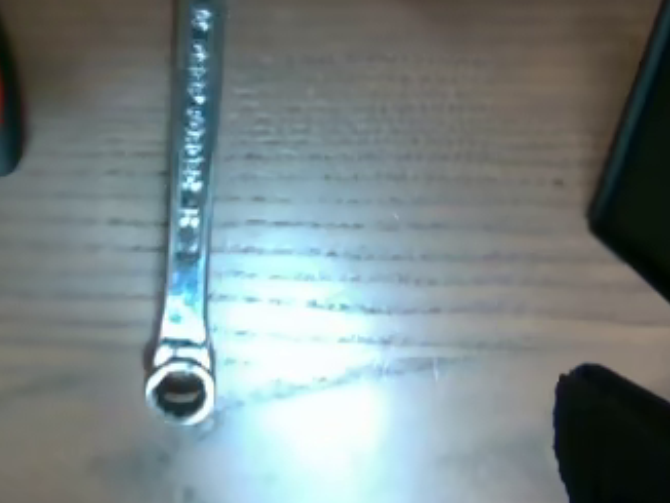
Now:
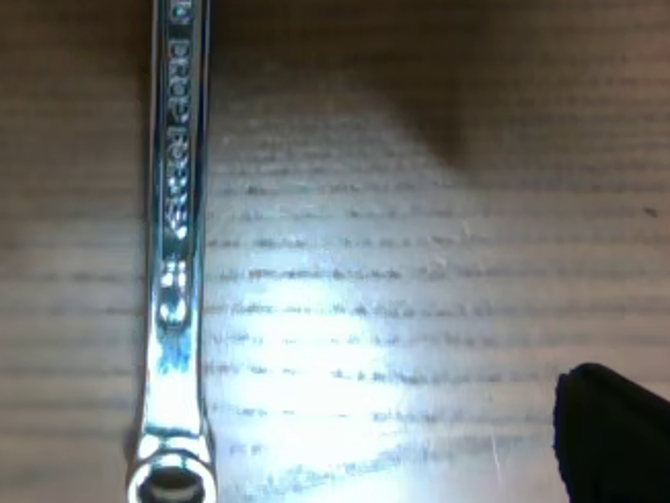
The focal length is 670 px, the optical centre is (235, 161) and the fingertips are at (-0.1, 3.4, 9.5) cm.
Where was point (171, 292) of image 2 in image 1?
[187, 232]
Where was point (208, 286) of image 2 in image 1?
[214, 231]
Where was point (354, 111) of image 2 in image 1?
[329, 97]
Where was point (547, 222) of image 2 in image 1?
[478, 188]
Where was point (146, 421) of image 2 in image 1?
[162, 336]
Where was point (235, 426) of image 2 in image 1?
[231, 343]
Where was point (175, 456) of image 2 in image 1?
[184, 364]
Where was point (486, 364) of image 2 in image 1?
[428, 299]
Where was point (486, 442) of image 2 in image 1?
[428, 361]
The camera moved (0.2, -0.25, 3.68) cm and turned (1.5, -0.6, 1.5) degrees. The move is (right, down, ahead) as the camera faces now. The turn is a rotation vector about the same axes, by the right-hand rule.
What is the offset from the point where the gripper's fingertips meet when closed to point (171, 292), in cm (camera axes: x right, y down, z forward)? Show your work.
Match in image 1: (187, 232)
Lens distortion: small
Without the rotation = (187, 232) rotated by (-1.5, 0.6, -1.5) degrees = (196, 251)
Parallax in y = 251 − 292 = -41 px
Pixels from centre = 251 − 161 = 90 px
Depth = (focal length × move down − pixels from centre × move ahead) / parallax = (670 × (-0.25) − 90 × 3.68) / (-41) = (-167.5 − 331.2) / (-41) = -498.7 / (-41) = 12.2 cm
Right of the camera = (x − centre x) × depth / focal length = (171 − 235) × 12.2 / 670 = -1.2 cm
Down from the camera = (y − centre y) × depth / focal length = (292 − 161) × 12.2 / 670 = 2.4 cm
From the fingertips = (right, down, depth) − fingertips = (-1.2, 2.4, 12.2) − (-0.1, 3.4, 9.5) = (-1.1, -1.0, 2.7) cm
Between the fingers? no
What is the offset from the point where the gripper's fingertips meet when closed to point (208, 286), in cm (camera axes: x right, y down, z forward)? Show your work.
Match in image 1: (214, 231)
Lens distortion: small
Without the rotation = (214, 231) rotated by (-1.5, 0.6, -1.5) degrees = (223, 249)
Parallax in y = 249 − 286 = -37 px
Pixels from centre = 249 − 161 = 88 px
Depth = (focal length × move down − pixels from centre × move ahead) / parallax = (670 × (-0.25) − 88 × 3.68) / (-37) = (-167.5 − 323.84) / (-37) = -491.34 / (-37) = 13.3 cm
Right of the camera = (x − centre x) × depth / focal length = (208 − 235) × 13.3 / 670 = -0.5 cm
Down from the camera = (y − centre y) × depth / focal length = (286 − 161) × 13.3 / 670 = 2.5 cm
From the fingertips = (right, down, depth) − fingertips = (-0.5, 2.5, 13.3) − (-0.1, 3.4, 9.5) = (-0.4, -0.9, 3.8) cm
Between the fingers? no
